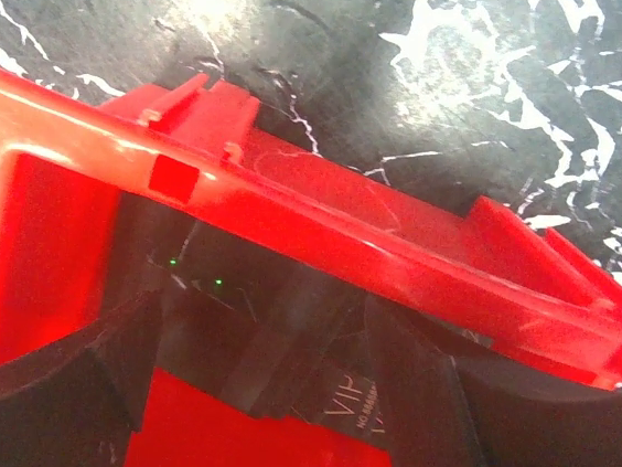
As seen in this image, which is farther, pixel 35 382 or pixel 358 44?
pixel 358 44

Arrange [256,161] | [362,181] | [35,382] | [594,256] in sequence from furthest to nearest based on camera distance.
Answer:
[594,256]
[362,181]
[256,161]
[35,382]

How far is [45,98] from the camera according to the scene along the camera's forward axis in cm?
7.5

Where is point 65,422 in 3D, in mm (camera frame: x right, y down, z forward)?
(-41, 32, 76)

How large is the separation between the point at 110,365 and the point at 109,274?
0.077m

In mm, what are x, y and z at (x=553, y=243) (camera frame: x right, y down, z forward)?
(69, 3, 144)

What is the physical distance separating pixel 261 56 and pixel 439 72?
2.08 inches

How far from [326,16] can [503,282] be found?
9.0cm

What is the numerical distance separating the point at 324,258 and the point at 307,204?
0.035 ft

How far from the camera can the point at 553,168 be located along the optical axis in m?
0.159

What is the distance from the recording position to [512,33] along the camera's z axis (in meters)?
0.142

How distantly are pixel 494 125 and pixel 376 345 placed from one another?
0.251 ft

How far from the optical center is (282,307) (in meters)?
0.178

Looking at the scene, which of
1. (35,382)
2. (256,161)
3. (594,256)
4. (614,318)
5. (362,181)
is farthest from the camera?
(594,256)

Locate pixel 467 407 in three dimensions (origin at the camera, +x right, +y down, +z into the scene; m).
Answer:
(0.025, 0.028, 0.078)

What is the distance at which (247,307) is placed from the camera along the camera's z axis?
0.178 m

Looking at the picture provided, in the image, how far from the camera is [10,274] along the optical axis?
3.99 inches

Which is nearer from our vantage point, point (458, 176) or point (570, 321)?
point (570, 321)

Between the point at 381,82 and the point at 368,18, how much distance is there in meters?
0.018

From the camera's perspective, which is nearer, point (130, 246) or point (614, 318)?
point (614, 318)

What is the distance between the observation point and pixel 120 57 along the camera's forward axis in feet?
0.460

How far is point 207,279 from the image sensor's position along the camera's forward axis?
172 mm

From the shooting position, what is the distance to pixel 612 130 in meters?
0.155
